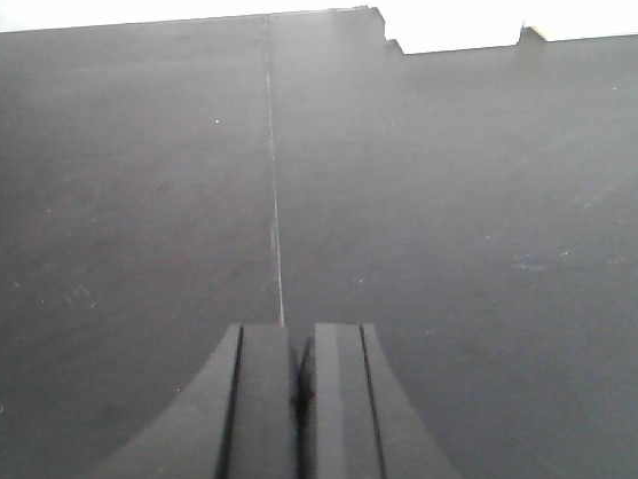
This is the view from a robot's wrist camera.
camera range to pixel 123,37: 70.6cm.
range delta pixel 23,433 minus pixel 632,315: -4.5cm.
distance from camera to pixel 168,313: 31.5cm.
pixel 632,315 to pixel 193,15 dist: 65.2cm.
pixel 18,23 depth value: 72.7cm.
